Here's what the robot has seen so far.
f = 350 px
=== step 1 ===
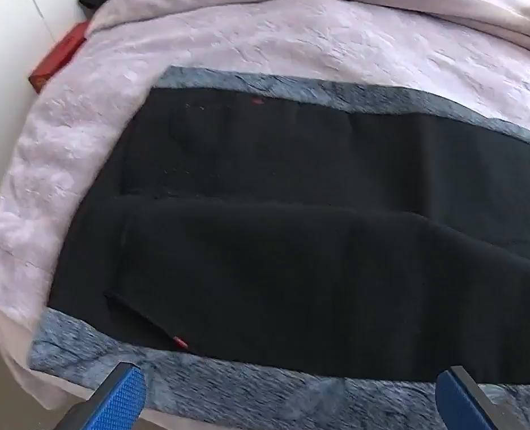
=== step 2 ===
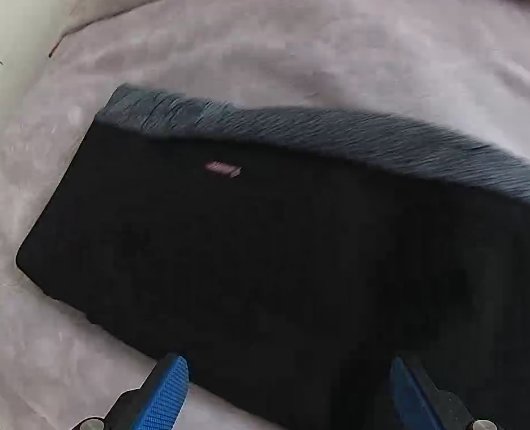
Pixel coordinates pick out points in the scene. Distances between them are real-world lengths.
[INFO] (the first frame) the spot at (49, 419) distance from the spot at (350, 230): 39.9 inches.
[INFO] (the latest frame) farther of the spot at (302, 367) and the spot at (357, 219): The spot at (357, 219).
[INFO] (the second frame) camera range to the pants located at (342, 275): 7.0 inches.
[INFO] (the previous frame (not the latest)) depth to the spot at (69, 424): 2.6 inches.
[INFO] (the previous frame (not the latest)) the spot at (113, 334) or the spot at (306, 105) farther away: The spot at (306, 105).
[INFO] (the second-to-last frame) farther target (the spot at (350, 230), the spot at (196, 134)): The spot at (196, 134).
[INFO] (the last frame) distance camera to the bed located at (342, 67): 9.1 inches.
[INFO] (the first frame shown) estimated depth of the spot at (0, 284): 10.9 inches.
